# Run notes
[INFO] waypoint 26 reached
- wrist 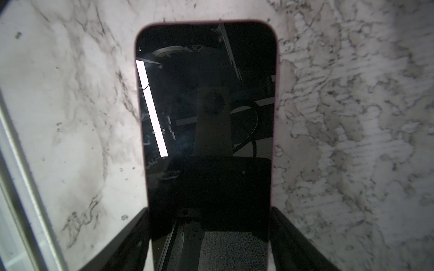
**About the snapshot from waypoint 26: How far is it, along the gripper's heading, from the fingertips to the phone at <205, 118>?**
The along-axis distance from the fingertips to the phone at <205, 118> works out to 21 mm.

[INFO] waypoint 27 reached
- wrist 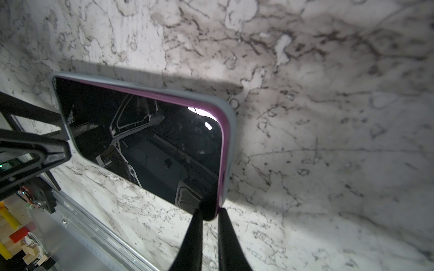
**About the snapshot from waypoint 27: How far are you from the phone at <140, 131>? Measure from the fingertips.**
The distance from the fingertips to the phone at <140, 131> is 67 mm.

